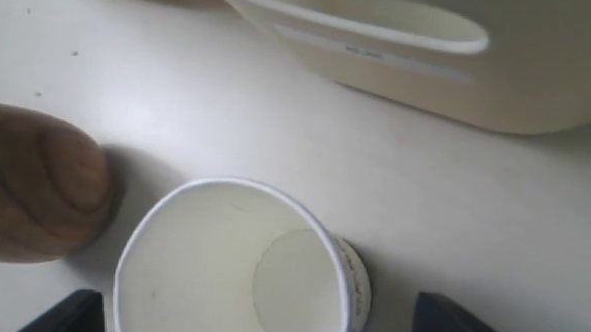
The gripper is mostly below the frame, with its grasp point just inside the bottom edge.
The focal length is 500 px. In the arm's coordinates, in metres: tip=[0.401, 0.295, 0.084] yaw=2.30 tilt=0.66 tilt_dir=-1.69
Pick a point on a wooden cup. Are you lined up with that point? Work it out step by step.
Wooden cup: at (25, 188)
Spot straight below the gripper: (360, 298)
Offset right in the image ≈ -0.127 m
Offset up in the image ≈ 0.042 m
Image right, in the arm's axes = (cos(yaw), sin(yaw)) = (cos(2.30), sin(2.30)) = (-0.666, 0.746)
Image up, in the arm's axes = (-sin(yaw), cos(yaw)) = (-0.746, -0.666)
Move = offset right × image right + offset up × image up = -0.127 × (-0.666, 0.746) + 0.042 × (-0.746, -0.666) = (0.053, -0.123) m
Target = tip + move = (0.401, 0.295) + (0.053, -0.123) = (0.454, 0.172) m
Length of the move = √(0.053² + (-0.123)²) = 0.134 m
Lined up (within 0.02 m)? 0.134 ≥ 0.02, so no
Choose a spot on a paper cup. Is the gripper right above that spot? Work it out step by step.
Paper cup: at (243, 302)
Spot straight below the gripper: (360, 298)
Offset right in the image ≈ -0.054 m
Offset up in the image ≈ -0.004 m
Image right, in the arm's axes = (cos(yaw), sin(yaw)) = (cos(2.30), sin(2.30)) = (-0.666, 0.746)
Image up, in the arm's axes = (-sin(yaw), cos(yaw)) = (-0.746, -0.666)
Move = offset right × image right + offset up × image up = -0.054 × (-0.666, 0.746) + (-0.004) × (-0.746, -0.666) = (0.039, -0.038) m
Target = tip + move = (0.401, 0.295) + (0.039, -0.038) = (0.440, 0.257) m
Length of the move = √(0.039² + (-0.038)²) = 0.054 m
Lined up (within 0.02 m)? 0.054 ≥ 0.02, so no
